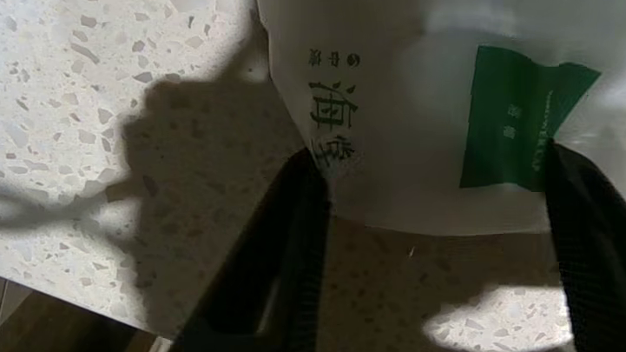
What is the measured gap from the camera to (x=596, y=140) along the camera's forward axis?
0.123 m

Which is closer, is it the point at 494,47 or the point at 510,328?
the point at 494,47

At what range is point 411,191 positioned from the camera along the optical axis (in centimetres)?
13.1

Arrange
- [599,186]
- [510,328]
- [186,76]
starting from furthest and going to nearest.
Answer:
[510,328] > [186,76] > [599,186]

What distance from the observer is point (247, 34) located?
0.123 m

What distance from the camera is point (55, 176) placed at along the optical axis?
0.486 ft

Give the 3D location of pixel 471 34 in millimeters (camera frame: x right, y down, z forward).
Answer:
(32, -29, 113)

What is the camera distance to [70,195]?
15.0cm

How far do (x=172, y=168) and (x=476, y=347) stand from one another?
0.313 ft

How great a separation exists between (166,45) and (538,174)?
0.087m

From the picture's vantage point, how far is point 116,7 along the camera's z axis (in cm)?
12.6

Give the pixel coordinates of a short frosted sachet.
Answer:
(444, 47)

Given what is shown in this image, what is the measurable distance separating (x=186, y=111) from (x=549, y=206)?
86 millimetres

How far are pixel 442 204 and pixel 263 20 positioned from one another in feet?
0.189

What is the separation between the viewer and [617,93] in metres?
0.115

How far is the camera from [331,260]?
148 mm

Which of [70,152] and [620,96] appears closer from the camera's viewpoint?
[620,96]

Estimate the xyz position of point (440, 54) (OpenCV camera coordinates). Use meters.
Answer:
(0.026, -0.025, 0.113)
